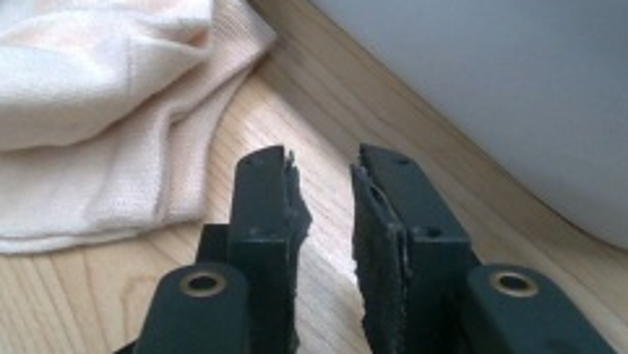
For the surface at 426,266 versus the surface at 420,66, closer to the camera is the surface at 426,266.
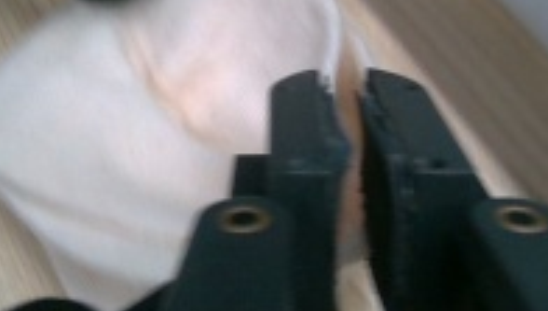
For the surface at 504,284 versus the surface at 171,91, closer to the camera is the surface at 504,284.
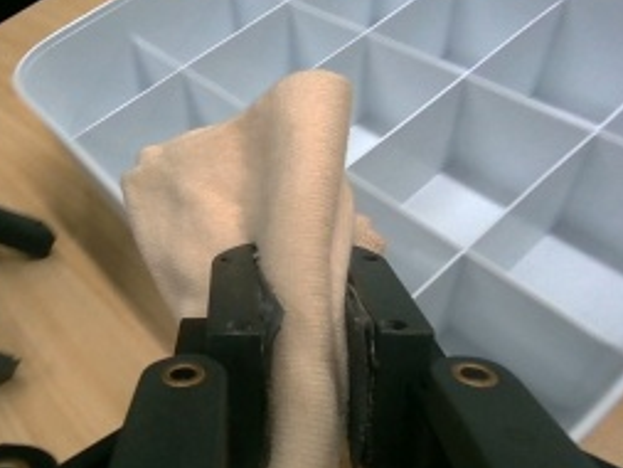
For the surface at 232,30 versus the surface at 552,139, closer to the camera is the surface at 552,139.
